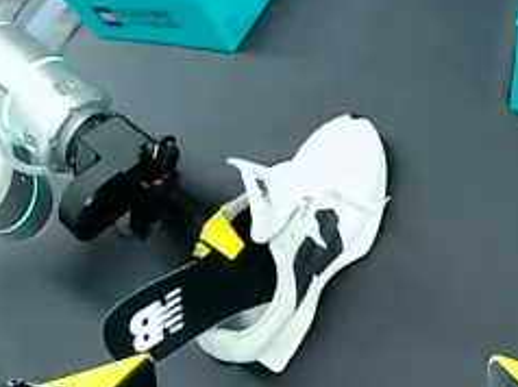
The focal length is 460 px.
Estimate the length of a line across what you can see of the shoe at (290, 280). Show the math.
Physical size: about 25.7 cm
Edge pixels: (275, 371), (316, 131)
Size in pixels = sqrt((316 - 275)^2 + (371 - 131)^2) = 243 px
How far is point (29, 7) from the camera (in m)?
1.080
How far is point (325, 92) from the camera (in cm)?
57.2
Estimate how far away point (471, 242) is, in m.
0.447
